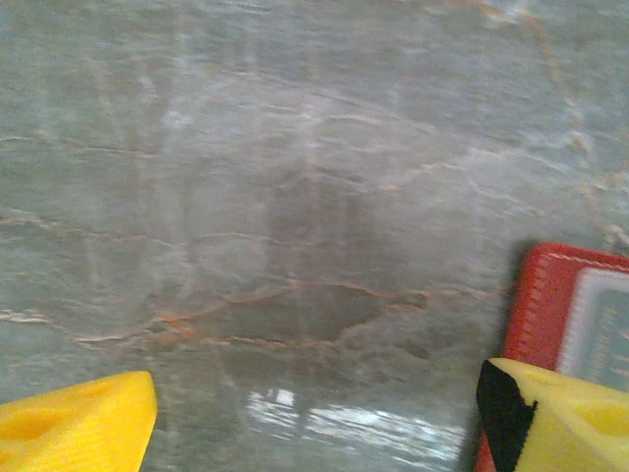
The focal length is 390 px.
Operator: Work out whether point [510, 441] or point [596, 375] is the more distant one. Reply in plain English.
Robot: I think point [596, 375].
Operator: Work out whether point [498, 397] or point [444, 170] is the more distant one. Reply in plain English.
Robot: I think point [444, 170].
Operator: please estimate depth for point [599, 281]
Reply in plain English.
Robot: Around 104 millimetres.
